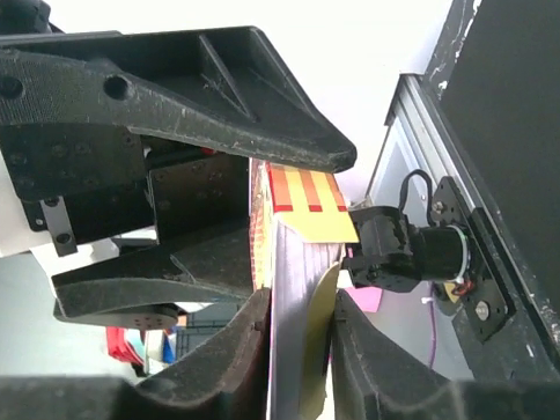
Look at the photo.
(1) Depth estimate for the point at (492,407), please. (Unit: centimeters) Roughly is fine. Use a full sentence.
Solution: From where the picture was taken, the point at (492,407) is about 3 centimeters away.
(2) Depth estimate for the point at (328,189), please. (Unit: centimeters) Roughly is fine. Use a full sentence.
Solution: From where the picture was taken, the point at (328,189) is about 14 centimeters away.
(3) Depth estimate for the point at (314,326), please. (Unit: centimeters) Roughly is fine. Use a full sentence.
Solution: From where the picture was taken, the point at (314,326) is about 12 centimeters away.
(4) Depth estimate for the point at (6,34), please. (Unit: centimeters) Roughly is fine. Use a full sentence.
Solution: From where the picture was taken, the point at (6,34) is about 21 centimeters away.
(5) Depth estimate for the point at (272,411), please. (Unit: centimeters) Roughly is fine. Use a full sentence.
Solution: From where the picture was taken, the point at (272,411) is about 11 centimeters away.
(6) Depth estimate for the point at (499,248), please. (Unit: centimeters) Roughly is fine. Use a full sentence.
Solution: From where the picture was taken, the point at (499,248) is about 45 centimeters away.
(7) At what distance from the camera does the point at (552,241) appear (centimeters)? Roughly is fine. Use a full sentence.
Solution: The point at (552,241) sits 37 centimeters from the camera.
